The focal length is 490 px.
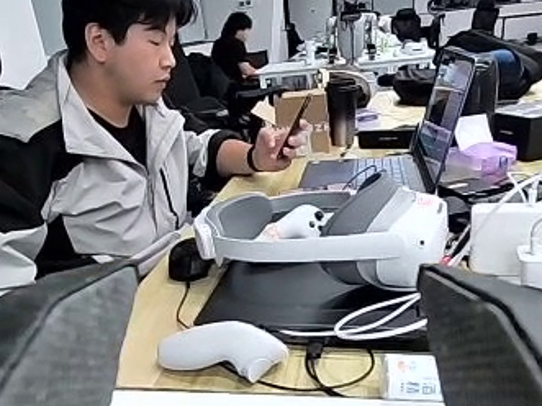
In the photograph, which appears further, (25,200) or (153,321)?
(25,200)

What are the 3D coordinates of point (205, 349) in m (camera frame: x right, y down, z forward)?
(-0.062, 0.138, 0.454)

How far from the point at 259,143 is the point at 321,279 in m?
0.57

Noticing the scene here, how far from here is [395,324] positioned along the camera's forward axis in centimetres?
46.7

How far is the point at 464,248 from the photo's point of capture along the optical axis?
0.60 m

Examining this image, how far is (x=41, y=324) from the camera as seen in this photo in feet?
0.21

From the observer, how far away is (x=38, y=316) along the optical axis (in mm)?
66

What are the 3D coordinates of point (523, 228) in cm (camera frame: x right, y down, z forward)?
(26.0, 2.7, 50.7)

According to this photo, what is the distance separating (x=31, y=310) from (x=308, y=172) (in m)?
1.08

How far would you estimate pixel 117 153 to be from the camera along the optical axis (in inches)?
36.21

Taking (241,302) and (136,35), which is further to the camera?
(136,35)

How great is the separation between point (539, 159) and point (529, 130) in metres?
0.07

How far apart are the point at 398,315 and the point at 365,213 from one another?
0.11 m

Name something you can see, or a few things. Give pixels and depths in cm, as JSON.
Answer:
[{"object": "seated person", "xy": [110, 167], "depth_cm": 91.7}]

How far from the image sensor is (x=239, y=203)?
653mm

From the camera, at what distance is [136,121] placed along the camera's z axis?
104.2 centimetres

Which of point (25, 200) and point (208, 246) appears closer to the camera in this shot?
point (208, 246)

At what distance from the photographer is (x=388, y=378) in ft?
1.27
